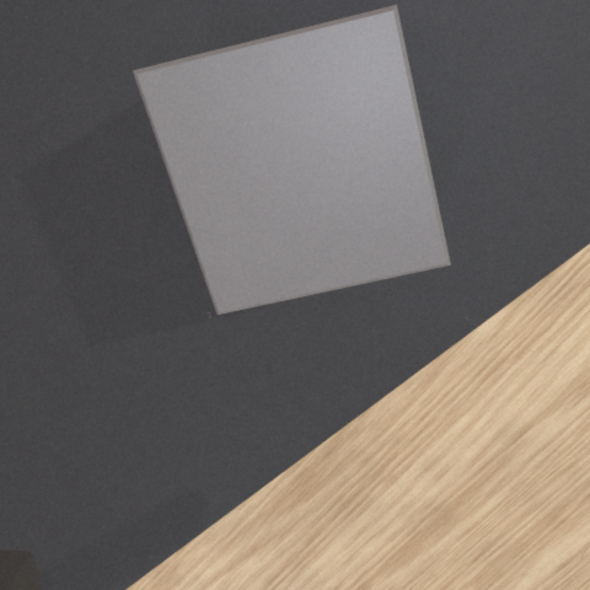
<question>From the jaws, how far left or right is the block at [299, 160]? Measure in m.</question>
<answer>0.012m to the left</answer>
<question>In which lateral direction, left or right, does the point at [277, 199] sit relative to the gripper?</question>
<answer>Left</answer>
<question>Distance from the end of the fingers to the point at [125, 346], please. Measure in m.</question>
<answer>Around 0.144m</answer>
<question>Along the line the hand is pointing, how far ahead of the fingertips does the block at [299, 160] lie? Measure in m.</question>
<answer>Around 0.058m</answer>
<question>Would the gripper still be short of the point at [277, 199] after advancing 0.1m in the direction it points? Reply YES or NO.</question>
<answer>NO</answer>
